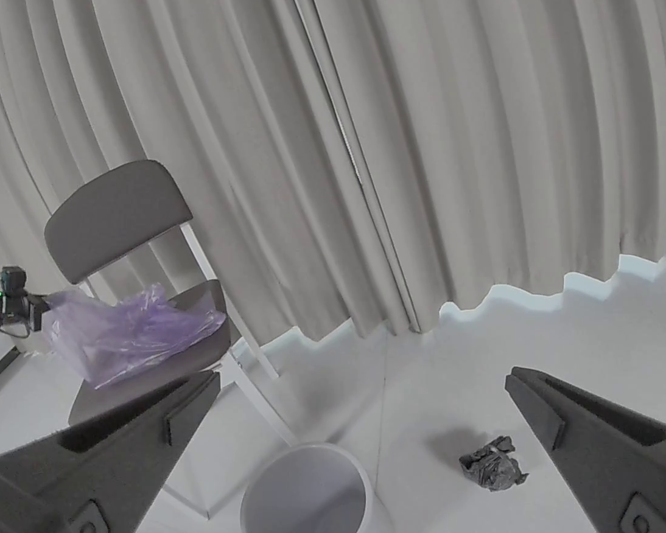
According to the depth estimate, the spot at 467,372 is 81 cm from the camera.
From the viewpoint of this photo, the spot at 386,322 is 111 cm away.
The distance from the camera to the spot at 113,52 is 72 cm.
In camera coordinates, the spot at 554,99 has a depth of 58 cm.
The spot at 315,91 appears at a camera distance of 67 cm.
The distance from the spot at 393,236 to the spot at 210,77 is 67 cm.
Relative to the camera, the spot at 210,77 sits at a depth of 74 cm.
